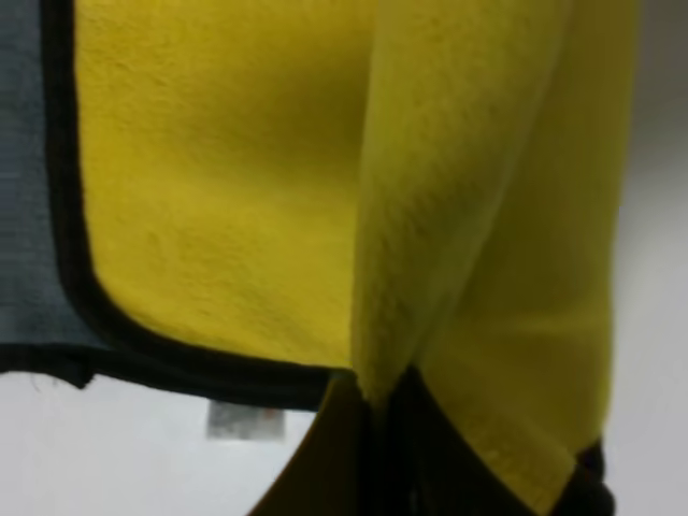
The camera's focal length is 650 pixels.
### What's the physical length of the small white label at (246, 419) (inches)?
1.0

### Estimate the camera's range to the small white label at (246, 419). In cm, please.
20.9

